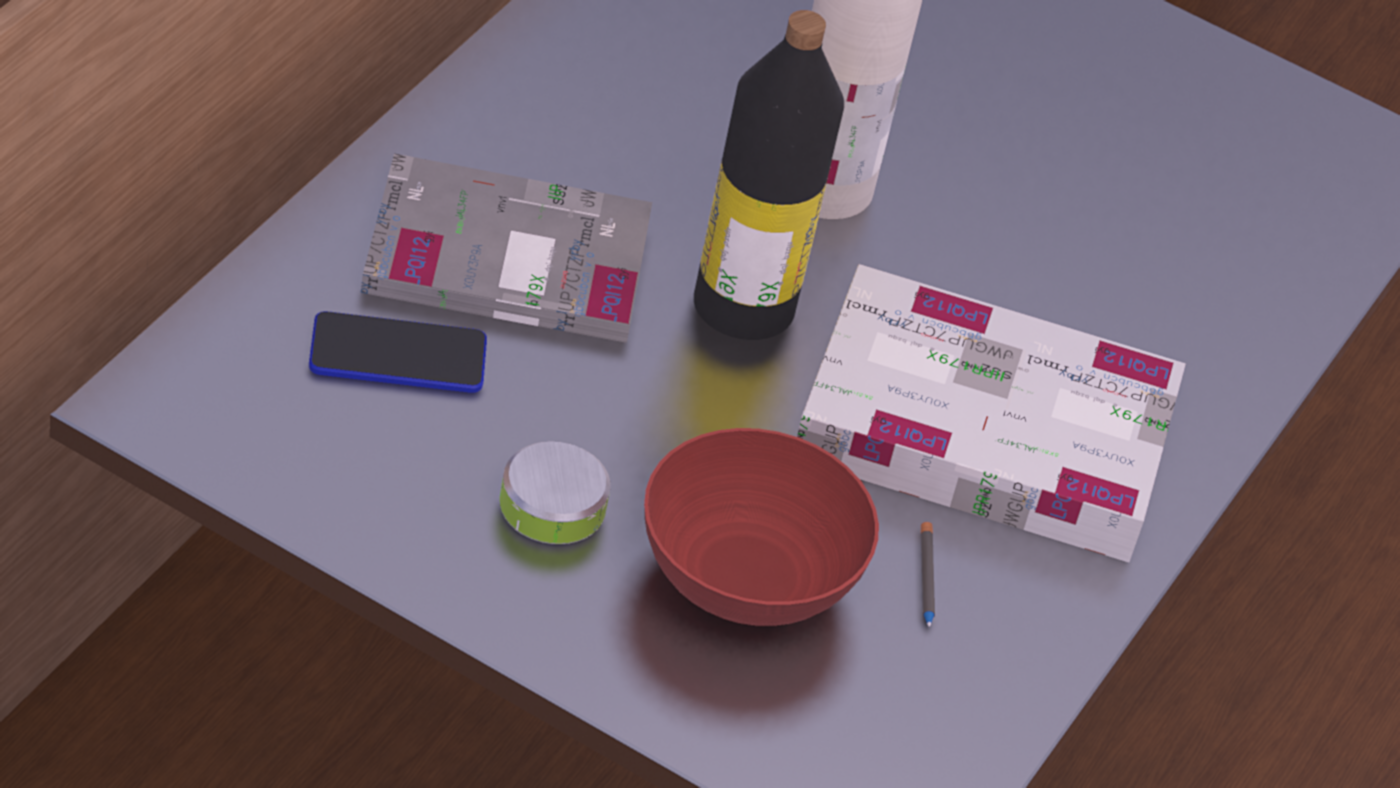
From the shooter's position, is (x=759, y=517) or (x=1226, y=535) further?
(x=1226, y=535)

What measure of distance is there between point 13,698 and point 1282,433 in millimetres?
1224

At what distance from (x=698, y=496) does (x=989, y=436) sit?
0.247 meters

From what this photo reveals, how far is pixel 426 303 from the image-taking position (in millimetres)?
3061

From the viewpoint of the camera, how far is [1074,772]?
3.643 meters

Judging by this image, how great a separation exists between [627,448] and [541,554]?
14.1cm

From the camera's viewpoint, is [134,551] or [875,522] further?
[134,551]

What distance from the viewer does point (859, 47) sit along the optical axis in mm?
3073

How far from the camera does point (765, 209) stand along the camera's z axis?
2.986m

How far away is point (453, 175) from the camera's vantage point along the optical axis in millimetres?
3147

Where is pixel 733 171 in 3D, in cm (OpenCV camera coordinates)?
(2.7, -18.0, 298.2)

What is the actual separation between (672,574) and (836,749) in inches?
7.17

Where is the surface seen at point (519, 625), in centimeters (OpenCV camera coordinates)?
(-13.9, 17.8, 283.4)

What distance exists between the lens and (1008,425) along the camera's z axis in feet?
9.825

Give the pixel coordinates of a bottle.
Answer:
(770,186)

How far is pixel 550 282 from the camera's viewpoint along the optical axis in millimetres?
3074

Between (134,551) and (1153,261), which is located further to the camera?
(134,551)

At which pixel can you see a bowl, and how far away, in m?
(759, 525), 2.936 m

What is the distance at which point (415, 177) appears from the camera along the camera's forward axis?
3138 mm
